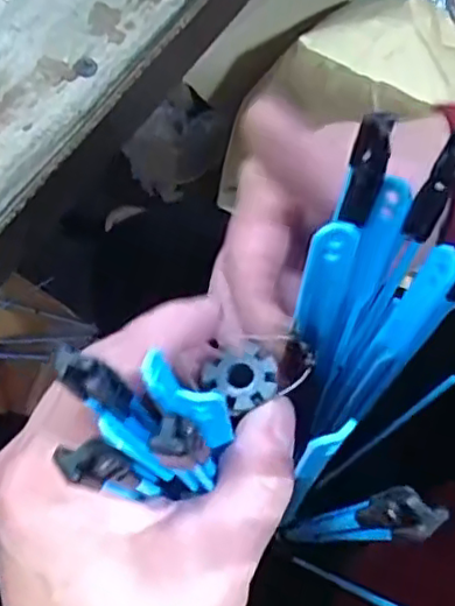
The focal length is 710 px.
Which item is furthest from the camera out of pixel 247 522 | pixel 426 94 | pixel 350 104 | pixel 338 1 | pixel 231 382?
pixel 338 1

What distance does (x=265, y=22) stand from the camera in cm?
90.1

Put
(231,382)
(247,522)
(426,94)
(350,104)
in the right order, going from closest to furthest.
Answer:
(247,522) → (231,382) → (350,104) → (426,94)

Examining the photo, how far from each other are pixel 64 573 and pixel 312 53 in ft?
1.97

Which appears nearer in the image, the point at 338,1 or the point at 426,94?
the point at 426,94

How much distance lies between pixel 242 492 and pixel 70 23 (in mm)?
187

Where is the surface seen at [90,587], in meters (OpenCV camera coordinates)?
(-0.032, 0.067, 0.168)

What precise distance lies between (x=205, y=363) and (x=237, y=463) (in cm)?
3.4

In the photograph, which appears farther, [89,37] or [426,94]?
[426,94]

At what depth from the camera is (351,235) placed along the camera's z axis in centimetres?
17.8

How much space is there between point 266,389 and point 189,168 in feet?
2.46

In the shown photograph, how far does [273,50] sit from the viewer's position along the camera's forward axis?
0.84 meters

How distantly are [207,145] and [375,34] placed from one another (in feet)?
0.82

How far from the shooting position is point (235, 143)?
75.9cm

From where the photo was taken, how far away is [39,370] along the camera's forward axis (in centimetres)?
104.1

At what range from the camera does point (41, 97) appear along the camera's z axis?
9.95 inches

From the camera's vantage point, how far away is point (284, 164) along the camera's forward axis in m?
0.22

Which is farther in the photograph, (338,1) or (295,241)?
(338,1)

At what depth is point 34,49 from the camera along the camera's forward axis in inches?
10.22

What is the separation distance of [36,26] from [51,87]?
29mm

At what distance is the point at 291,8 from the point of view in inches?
34.15

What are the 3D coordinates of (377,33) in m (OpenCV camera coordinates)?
(0.151, -0.274, 0.717)

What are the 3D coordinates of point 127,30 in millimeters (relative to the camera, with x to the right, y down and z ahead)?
(-38, -103, 264)
